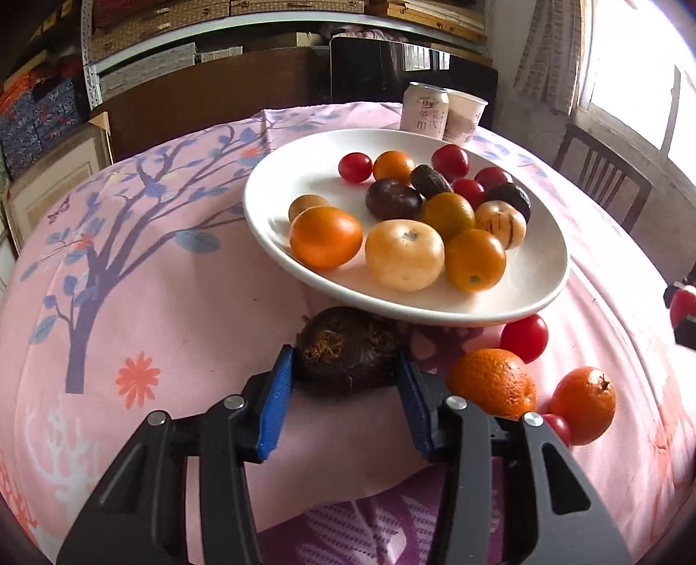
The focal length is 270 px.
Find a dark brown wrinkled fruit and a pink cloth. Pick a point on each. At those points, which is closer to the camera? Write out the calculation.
Dark brown wrinkled fruit: at (344, 348), depth: about 10.6 cm
Pink cloth: at (146, 299), depth: about 14.2 cm
Compare the depths: 10.6 < 14.2
Closer: dark brown wrinkled fruit
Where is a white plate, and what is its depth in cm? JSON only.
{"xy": [305, 165], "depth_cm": 22.0}
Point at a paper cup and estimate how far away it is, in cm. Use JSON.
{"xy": [465, 112], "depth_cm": 29.3}
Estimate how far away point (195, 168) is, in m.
0.268
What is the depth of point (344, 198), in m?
0.210
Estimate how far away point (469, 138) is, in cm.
33.1
